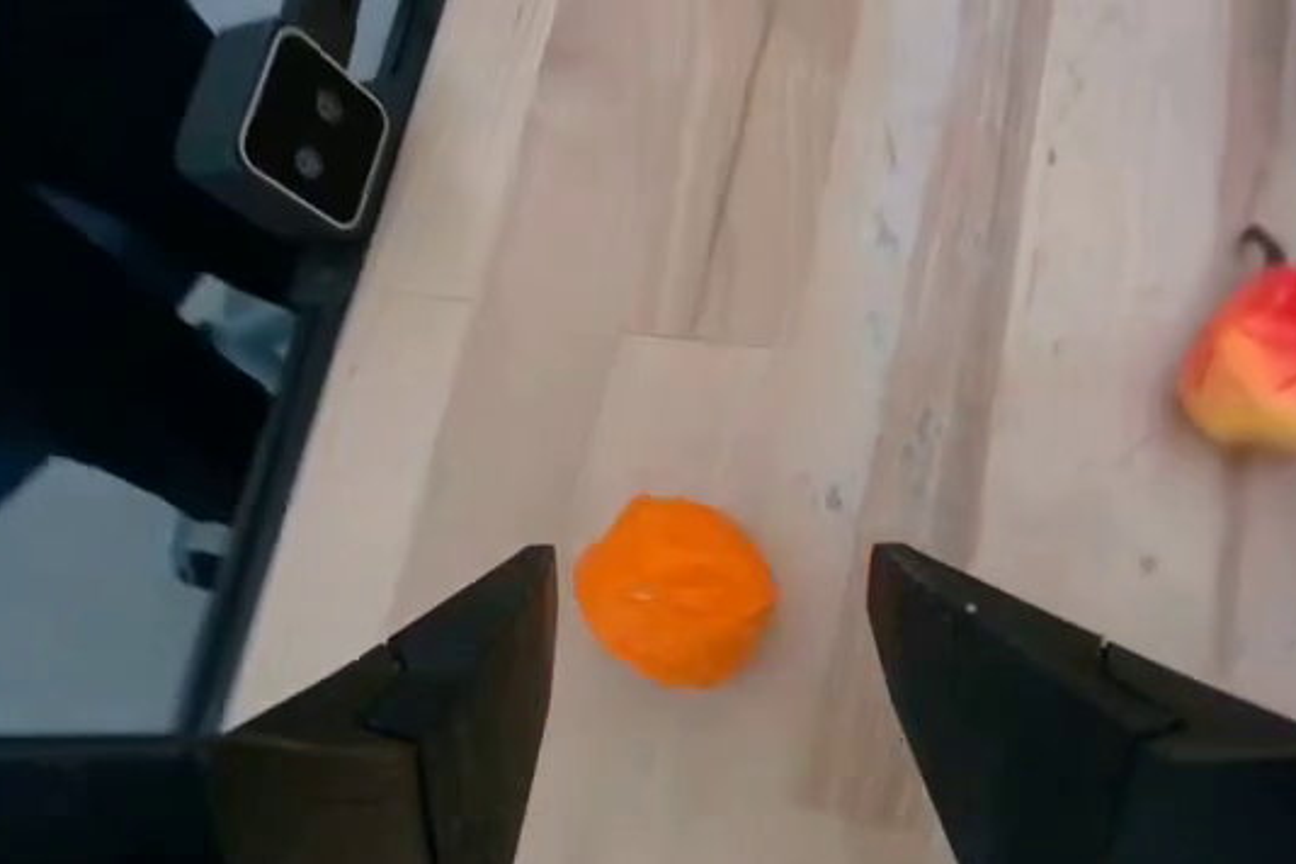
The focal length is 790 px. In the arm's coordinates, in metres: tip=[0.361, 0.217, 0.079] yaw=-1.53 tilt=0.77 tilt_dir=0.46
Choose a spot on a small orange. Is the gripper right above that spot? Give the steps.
Small orange: pixel (675, 590)
Going straight down, the gripper lands at: (806, 626)
Gap right in the image ≈ -0.021 m
Gap up in the image ≈ 0.005 m
Image right, in the arm's axes = (cos(yaw), sin(yaw)) = (cos(-1.53), sin(-1.53)) = (0.041, -0.999)
Image up, in the arm's axes = (-sin(yaw), cos(yaw)) = (0.999, 0.041)
Move = gap right * image right + gap up * image up = -0.021 * (0.041, -0.999) + 0.005 * (0.999, 0.041) = (0.004, 0.021) m
New position = tip + move = (0.361, 0.217) + (0.004, 0.021) = (0.365, 0.238) m
Distance to move = sqrt(0.004^2 + 0.021^2) = 0.021 m
Lined up (within 0.02 m)? 0.021 >= 0.02, so no
